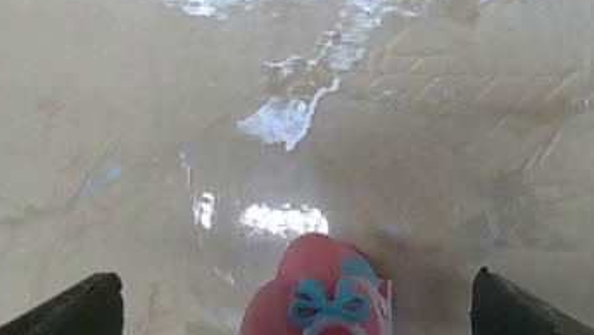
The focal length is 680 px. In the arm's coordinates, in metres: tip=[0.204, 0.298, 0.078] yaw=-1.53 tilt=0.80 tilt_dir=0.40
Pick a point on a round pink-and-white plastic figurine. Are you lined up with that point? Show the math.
Round pink-and-white plastic figurine: pixel (315, 327)
Where the gripper would land if lowered straight down: (343, 254)
Error right in the picture ≈ 0.002 m
Error up in the picture ≈ -0.011 m
Picture right, in the arm's axes = (cos(yaw), sin(yaw)) = (cos(-1.53), sin(-1.53)) = (0.041, -0.999)
Picture up, in the arm's axes = (-sin(yaw), cos(yaw)) = (0.999, 0.041)
Move = error right × picture right + error up × picture up = 0.002 × (0.041, -0.999) + (-0.011) × (0.999, 0.041) = (-0.011, -0.002) m
Target = tip + move = (0.204, 0.298) + (-0.011, -0.002) = (0.193, 0.296) m
Distance to move = √((-0.011)² + (-0.002)²) = 0.011 m
Lined up (within 0.02 m)? 0.011 < 0.02, so yes
